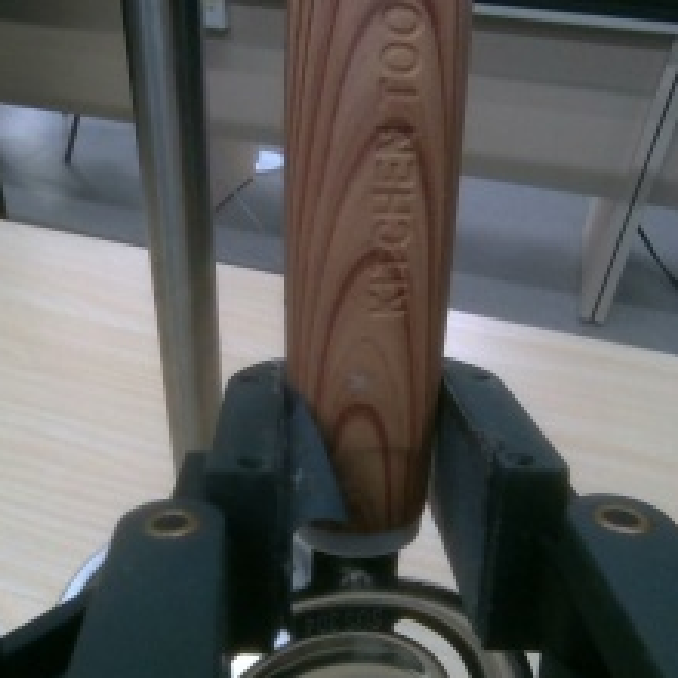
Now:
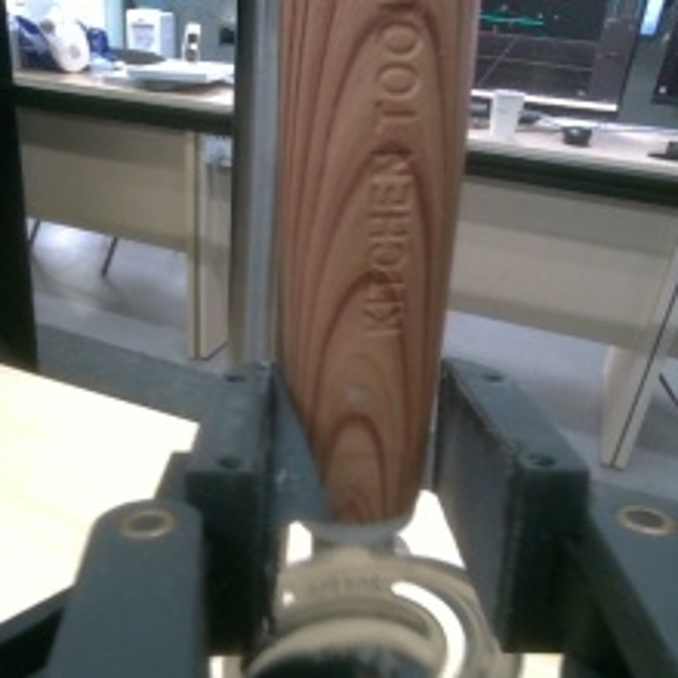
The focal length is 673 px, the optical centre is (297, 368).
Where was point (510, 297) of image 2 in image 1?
[486, 151]
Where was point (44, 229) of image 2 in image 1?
[2, 114]
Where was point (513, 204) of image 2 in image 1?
[487, 47]
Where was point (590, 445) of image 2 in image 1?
[569, 304]
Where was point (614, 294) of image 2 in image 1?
[593, 140]
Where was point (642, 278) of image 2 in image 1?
[622, 121]
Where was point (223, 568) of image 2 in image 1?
on the gripper
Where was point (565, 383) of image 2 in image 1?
[545, 245]
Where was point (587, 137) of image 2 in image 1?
out of view
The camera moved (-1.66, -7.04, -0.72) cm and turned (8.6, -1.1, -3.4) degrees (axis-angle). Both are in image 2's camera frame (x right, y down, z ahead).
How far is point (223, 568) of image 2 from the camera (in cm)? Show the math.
In image 1: it moves with the camera, so can't triangulate
Depth by eye: about 7.8 cm
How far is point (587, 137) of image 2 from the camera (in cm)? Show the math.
In image 1: out of view, so can't triangulate
Depth by eye: about 152.0 cm
